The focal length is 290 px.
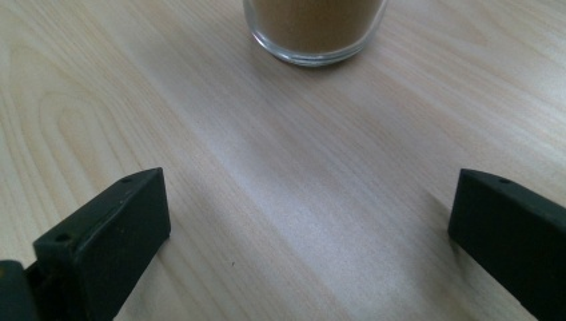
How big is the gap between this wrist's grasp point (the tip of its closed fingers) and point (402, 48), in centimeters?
6.7

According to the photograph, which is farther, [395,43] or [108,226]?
[395,43]

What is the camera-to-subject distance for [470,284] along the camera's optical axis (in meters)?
0.077

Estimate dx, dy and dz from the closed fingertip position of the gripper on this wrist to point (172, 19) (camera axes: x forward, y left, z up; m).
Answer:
(0.013, 0.056, 0.067)

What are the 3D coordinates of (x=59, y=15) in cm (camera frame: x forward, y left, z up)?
(12.5, 9.7, 6.3)

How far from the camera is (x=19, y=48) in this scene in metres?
0.115

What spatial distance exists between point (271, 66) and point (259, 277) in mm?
77

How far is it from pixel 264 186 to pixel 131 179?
38 millimetres

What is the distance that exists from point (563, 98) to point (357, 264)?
0.341 feet

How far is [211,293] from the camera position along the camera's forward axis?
7.5cm

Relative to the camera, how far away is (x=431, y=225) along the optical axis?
0.084 meters

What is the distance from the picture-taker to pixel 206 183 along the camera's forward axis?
0.089 metres

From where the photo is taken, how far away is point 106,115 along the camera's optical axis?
10.1cm

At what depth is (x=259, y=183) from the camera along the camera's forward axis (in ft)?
0.293

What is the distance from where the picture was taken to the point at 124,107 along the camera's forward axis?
0.102 metres

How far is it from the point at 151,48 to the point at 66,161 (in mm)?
54

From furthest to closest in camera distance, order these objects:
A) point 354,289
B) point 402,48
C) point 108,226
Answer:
point 402,48 → point 354,289 → point 108,226

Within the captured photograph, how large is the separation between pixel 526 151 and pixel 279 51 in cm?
9.1

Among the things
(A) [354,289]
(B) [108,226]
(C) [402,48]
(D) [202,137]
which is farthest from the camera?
(C) [402,48]

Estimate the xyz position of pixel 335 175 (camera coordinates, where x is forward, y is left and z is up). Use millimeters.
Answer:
(91, -17, -5)

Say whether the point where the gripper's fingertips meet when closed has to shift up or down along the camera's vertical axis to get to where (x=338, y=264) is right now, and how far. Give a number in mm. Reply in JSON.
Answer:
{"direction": "down", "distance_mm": 22}

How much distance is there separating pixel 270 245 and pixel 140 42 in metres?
0.098

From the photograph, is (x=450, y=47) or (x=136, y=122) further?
(x=450, y=47)

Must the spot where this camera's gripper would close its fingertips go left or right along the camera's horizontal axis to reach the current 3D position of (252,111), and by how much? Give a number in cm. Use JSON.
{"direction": "left", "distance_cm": 1.9}

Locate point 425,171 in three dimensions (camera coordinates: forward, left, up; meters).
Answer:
(0.093, -0.046, -0.004)

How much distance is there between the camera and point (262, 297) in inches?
2.93

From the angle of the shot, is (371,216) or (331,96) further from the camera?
(331,96)
